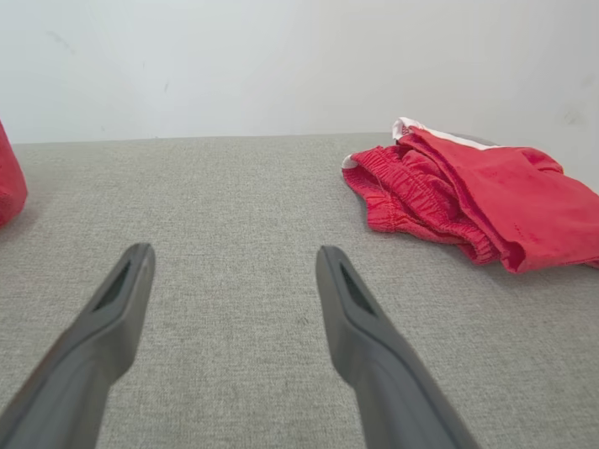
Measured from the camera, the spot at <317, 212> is 12 in away.
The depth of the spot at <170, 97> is 26 in.
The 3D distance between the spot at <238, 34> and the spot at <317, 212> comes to 18 in.
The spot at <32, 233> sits 10 in from the camera.
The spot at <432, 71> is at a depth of 28 in.
